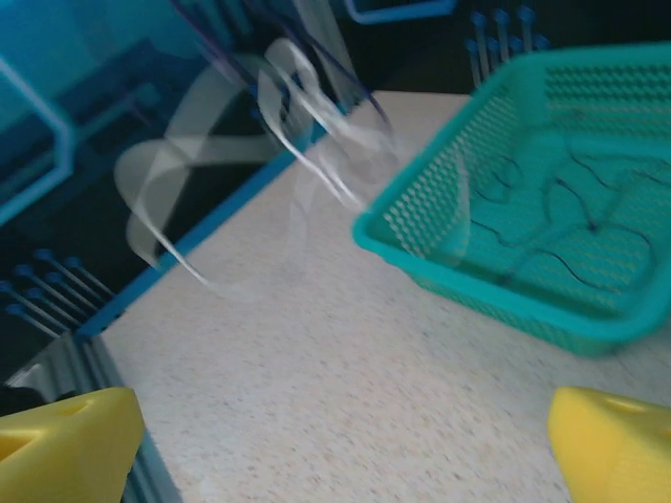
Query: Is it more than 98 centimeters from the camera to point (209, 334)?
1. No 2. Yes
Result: 1
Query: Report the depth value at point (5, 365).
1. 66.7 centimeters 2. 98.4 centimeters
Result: 1
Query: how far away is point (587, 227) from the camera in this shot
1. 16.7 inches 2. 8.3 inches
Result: 1
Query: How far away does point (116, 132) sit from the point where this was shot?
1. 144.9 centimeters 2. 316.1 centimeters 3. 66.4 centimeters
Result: 3
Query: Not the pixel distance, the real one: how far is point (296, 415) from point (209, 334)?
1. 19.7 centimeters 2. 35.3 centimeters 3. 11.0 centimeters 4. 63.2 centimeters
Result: 1
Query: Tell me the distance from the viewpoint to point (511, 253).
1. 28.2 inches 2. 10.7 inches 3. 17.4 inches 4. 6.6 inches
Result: 3
